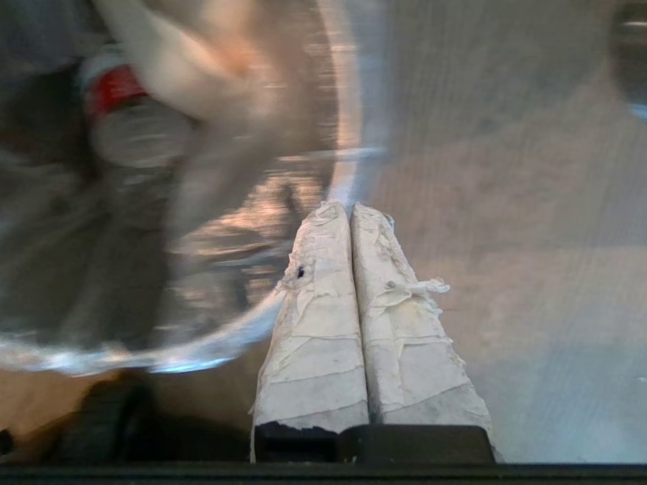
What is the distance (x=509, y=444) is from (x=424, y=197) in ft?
1.489

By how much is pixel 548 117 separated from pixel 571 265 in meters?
0.192

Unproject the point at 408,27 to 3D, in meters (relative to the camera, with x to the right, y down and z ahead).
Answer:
(0.082, -0.209, 0.425)

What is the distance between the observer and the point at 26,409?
0.625 m

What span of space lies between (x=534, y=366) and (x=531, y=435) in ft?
0.487

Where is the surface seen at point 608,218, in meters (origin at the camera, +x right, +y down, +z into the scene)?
(0.336, -0.028, 0.522)

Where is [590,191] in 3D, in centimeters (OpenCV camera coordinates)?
(30.6, -5.8, 50.6)

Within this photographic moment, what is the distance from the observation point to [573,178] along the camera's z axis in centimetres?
49.9

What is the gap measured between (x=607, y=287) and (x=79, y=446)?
669 mm

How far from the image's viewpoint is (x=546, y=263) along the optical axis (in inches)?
21.48

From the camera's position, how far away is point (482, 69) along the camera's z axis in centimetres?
44.4

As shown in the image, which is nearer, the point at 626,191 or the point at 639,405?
the point at 626,191

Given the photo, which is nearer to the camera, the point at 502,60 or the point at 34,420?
the point at 502,60

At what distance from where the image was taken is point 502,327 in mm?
585

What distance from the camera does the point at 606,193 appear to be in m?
0.508

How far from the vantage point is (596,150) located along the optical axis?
0.486 m

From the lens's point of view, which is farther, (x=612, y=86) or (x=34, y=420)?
(x=34, y=420)

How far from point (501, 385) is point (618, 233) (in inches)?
10.28

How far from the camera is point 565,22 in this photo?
16.91 inches

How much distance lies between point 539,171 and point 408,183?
146 mm

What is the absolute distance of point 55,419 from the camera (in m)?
0.629
